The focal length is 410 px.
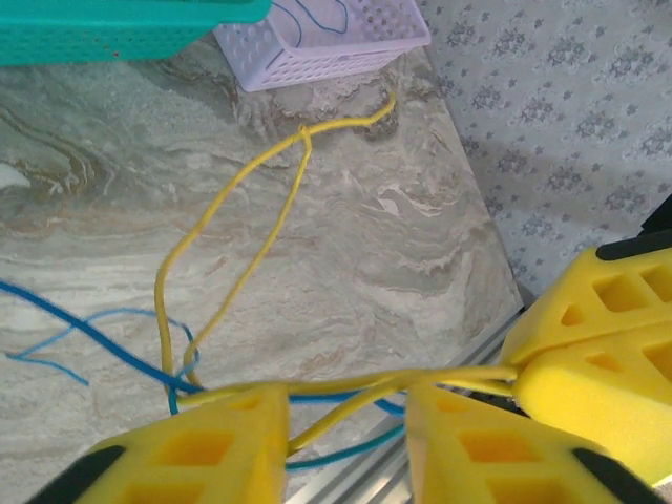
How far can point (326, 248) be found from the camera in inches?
16.44

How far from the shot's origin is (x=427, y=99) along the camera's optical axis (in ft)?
2.046

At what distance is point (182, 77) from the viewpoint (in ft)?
1.182

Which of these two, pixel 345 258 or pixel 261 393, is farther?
pixel 345 258

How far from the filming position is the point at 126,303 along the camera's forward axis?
287 millimetres

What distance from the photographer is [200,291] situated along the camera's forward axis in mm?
323

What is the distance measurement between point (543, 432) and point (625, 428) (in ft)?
0.103

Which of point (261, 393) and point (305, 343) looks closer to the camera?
point (261, 393)

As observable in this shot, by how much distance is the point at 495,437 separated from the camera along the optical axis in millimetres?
71

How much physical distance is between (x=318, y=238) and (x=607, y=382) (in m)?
0.342

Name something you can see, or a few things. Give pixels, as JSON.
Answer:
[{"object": "yellow strands", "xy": [305, 130]}]

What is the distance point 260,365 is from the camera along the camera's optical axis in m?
0.340

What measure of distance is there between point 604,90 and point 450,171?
0.776 feet

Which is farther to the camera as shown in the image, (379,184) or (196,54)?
(379,184)

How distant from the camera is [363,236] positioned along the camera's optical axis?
45.7cm

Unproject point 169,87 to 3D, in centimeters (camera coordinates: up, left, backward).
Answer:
(14.1, 14.7, -35.0)

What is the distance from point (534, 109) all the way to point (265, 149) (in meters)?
0.466

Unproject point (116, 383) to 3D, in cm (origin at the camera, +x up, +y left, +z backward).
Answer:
(-8.7, 14.9, -27.0)
